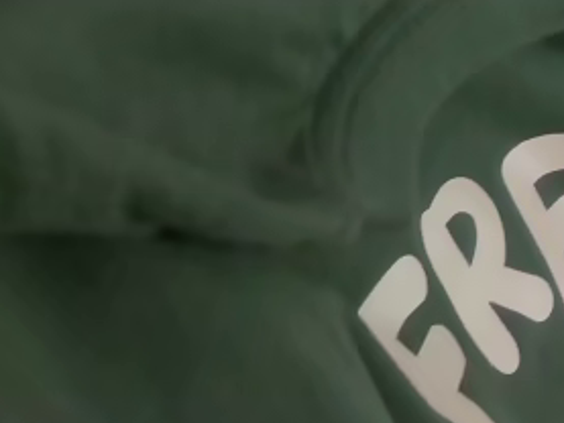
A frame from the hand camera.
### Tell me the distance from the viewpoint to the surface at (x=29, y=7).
Around 23.1cm.

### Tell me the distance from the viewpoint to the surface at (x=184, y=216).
Around 24.0cm.

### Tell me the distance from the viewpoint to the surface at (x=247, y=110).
Around 26.5cm.

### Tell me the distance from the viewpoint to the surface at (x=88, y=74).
Around 23.6cm.

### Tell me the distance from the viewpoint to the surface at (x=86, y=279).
Around 23.0cm.

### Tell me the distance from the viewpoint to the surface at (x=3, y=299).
Around 21.7cm.

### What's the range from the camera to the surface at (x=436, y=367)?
Estimated at 29.2cm.

